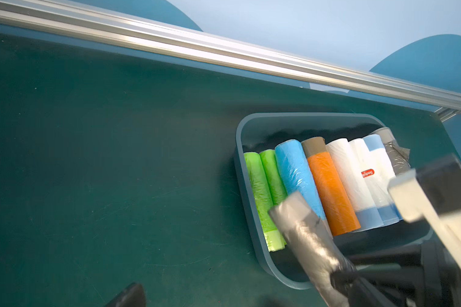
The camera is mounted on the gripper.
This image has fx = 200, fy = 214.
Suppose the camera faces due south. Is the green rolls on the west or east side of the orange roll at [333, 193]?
East.
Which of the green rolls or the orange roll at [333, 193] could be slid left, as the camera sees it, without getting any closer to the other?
The green rolls.
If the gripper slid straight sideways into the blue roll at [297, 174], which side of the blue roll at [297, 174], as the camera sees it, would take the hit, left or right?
Left.
